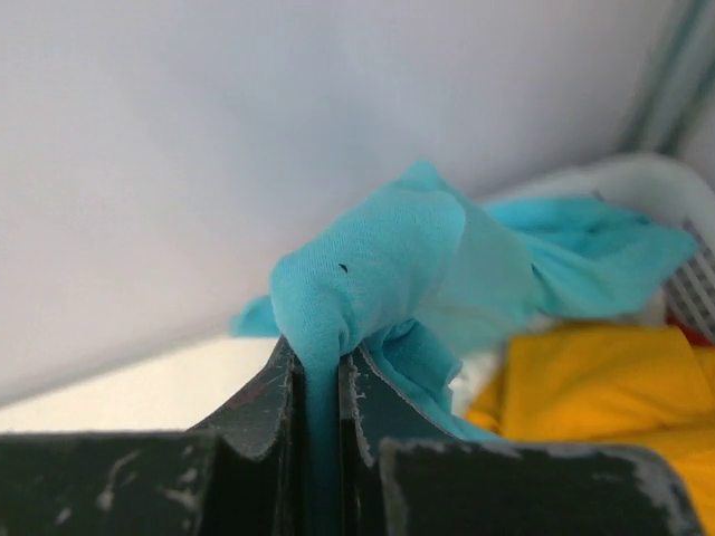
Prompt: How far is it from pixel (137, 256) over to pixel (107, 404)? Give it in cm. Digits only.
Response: 22.9

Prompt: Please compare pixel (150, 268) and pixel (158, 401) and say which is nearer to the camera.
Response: pixel (150, 268)

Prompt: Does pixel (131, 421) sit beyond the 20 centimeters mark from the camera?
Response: Yes

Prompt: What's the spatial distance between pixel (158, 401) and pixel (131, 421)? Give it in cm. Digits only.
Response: 3.4

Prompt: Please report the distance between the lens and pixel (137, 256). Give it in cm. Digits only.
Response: 33.2

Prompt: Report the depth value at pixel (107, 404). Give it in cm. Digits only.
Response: 47.7

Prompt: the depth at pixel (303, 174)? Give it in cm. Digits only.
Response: 29.6

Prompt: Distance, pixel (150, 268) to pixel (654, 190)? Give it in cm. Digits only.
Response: 36.1

